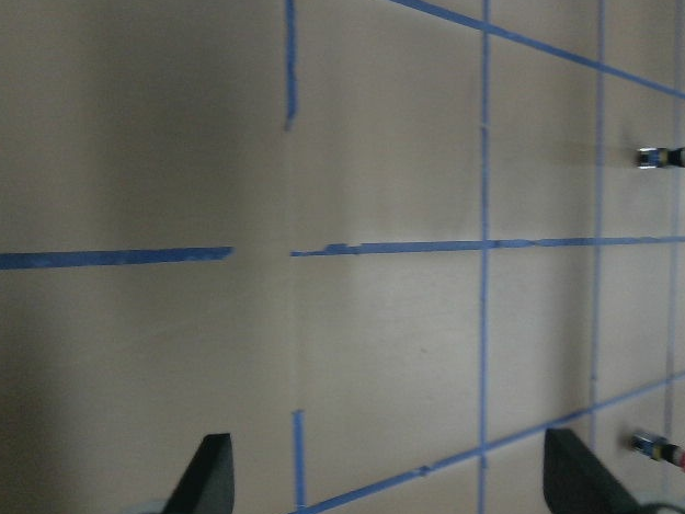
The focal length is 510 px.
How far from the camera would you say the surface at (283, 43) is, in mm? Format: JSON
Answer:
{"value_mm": 422}
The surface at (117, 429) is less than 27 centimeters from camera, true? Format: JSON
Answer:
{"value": false}
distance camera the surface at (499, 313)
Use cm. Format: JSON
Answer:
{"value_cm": 60.7}
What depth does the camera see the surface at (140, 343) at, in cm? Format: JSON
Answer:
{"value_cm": 37.7}
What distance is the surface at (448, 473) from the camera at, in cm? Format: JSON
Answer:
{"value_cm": 58.1}
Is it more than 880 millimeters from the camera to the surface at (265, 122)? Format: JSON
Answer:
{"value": false}
